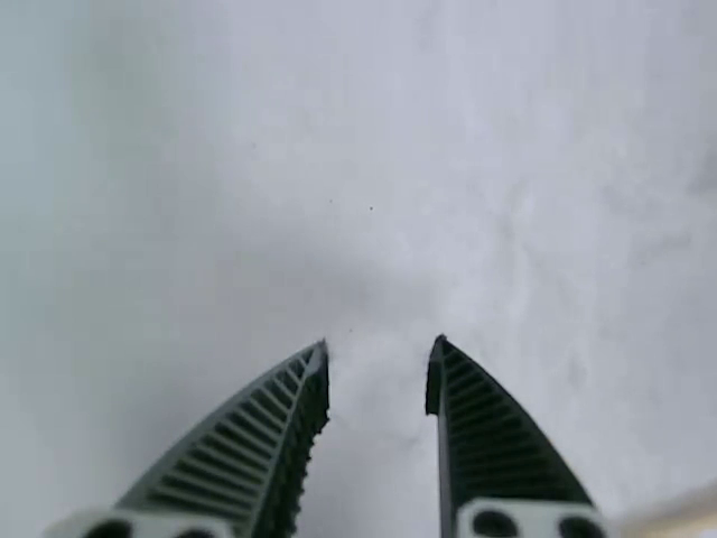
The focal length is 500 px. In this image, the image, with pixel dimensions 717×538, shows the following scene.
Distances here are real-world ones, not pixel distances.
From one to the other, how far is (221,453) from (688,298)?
0.126 meters

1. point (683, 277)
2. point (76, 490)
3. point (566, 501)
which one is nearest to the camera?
point (566, 501)

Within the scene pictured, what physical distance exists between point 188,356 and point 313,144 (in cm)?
9.0

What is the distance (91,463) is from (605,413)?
193 millimetres

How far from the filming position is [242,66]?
0.164 metres

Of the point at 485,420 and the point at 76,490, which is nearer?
the point at 485,420

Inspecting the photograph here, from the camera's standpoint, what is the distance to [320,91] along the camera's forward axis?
0.518 feet

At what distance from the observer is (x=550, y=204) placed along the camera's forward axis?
0.144 meters

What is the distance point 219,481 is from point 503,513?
0.152 feet

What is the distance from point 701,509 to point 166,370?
17.9cm

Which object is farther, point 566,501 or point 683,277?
point 683,277

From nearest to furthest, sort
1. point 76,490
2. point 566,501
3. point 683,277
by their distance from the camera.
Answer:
point 566,501 → point 683,277 → point 76,490

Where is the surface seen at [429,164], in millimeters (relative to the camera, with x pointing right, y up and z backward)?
(21, 32, -152)

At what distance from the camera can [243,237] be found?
173mm

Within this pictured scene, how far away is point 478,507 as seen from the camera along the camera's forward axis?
0.076 metres

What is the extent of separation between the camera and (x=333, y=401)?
0.566 ft

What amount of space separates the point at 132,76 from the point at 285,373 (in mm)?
125

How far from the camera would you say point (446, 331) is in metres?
0.158

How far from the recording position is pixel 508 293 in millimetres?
151

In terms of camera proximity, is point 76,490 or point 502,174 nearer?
point 502,174

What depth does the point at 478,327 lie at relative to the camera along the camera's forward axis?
15.5 centimetres

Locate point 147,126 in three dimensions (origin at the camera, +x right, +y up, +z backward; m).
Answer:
(-0.074, 0.050, -0.177)

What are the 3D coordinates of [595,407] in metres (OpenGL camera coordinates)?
(0.069, -0.040, -0.148)
